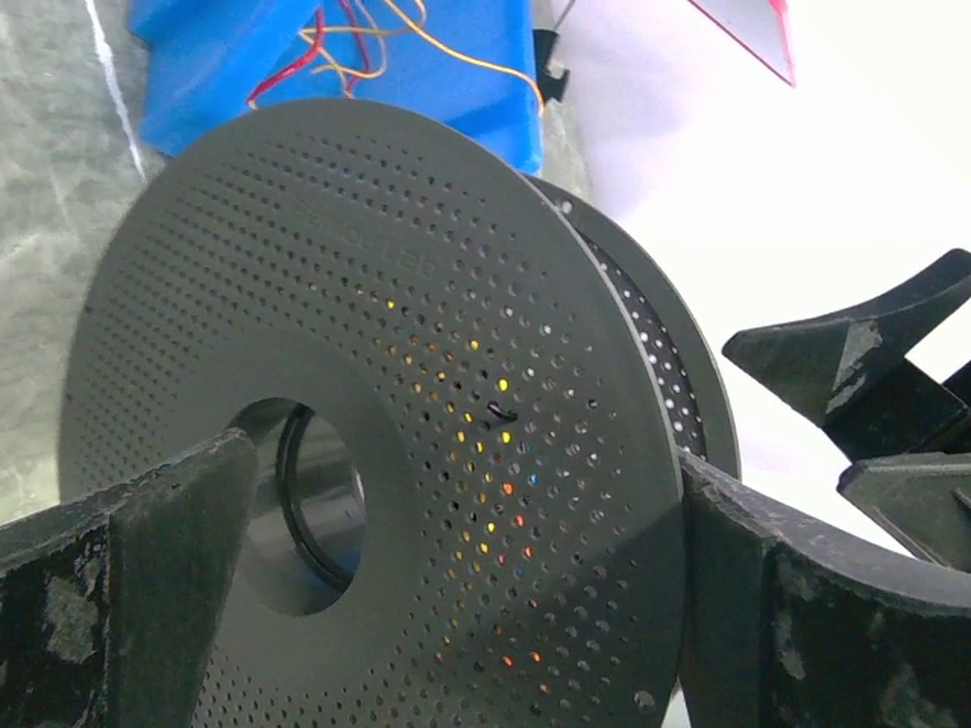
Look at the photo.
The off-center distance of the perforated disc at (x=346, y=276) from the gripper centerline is 1.9 centimetres left.
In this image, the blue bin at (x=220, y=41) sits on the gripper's left.
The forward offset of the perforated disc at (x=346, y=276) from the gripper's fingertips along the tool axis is 1.6 centimetres.
